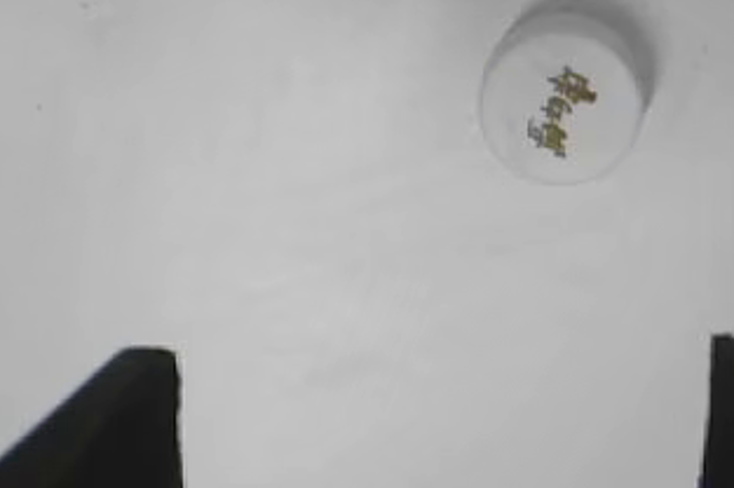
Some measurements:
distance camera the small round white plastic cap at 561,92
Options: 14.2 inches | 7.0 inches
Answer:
7.0 inches
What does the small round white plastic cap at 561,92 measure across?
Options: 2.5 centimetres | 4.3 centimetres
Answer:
2.5 centimetres
